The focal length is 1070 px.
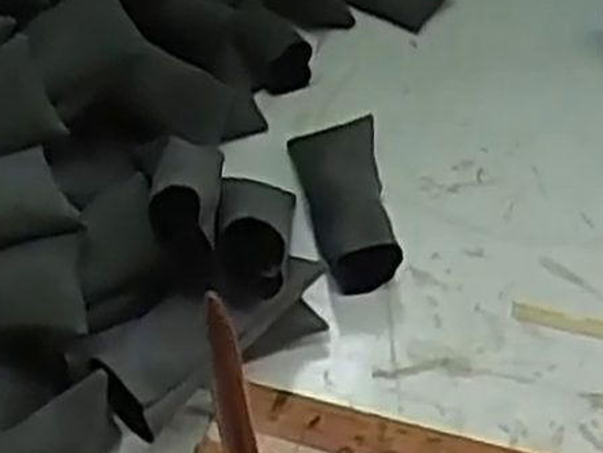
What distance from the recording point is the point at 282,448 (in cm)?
40.3

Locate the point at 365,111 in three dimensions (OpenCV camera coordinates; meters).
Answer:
(0.033, -0.059, 0.545)

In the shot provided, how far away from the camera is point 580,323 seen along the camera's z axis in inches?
17.94

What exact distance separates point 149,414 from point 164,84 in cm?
17.6

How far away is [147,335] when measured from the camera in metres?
0.415

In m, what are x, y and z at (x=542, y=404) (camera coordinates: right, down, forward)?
(0.097, 0.071, 0.427)

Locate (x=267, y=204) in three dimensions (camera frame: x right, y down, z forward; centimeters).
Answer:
(-1.6, -1.1, 50.3)

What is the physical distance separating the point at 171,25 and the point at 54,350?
0.618ft

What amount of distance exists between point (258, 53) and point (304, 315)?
17.5 cm

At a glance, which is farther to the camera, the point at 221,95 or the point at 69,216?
the point at 221,95

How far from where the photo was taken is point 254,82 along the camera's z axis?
57.3cm

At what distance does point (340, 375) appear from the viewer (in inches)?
17.27

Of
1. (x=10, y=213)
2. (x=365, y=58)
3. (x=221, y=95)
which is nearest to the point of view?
(x=10, y=213)

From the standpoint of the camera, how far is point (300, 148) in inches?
21.16

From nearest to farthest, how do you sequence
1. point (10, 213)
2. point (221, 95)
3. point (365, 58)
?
1. point (10, 213)
2. point (221, 95)
3. point (365, 58)

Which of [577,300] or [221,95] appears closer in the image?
[577,300]

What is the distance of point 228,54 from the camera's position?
1.844 feet

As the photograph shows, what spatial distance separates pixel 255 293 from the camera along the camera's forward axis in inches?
16.43

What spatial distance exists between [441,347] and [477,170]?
115 mm

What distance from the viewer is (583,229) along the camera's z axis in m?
0.495

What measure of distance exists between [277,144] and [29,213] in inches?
6.49

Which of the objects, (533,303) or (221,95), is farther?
(221,95)

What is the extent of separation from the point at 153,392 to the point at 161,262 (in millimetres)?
52
